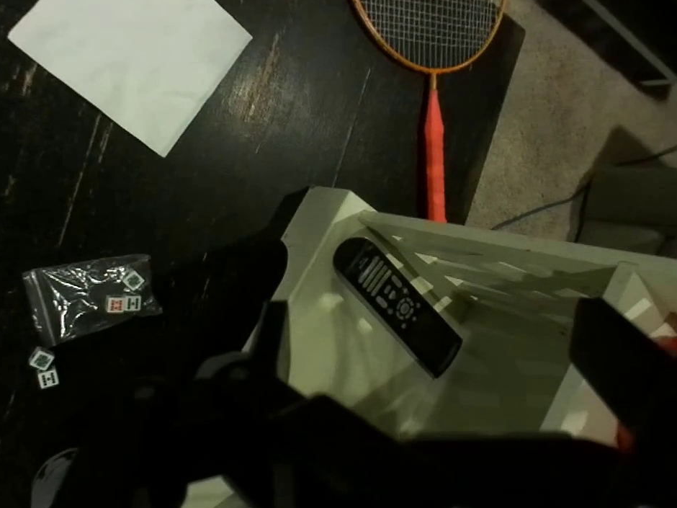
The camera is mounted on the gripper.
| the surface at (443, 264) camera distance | 596 millimeters |
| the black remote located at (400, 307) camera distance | 612 millimeters |
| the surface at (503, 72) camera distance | 806 millimeters |
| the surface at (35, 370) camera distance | 519 millimeters |
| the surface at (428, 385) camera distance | 692 millimeters |
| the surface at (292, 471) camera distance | 94 millimeters |
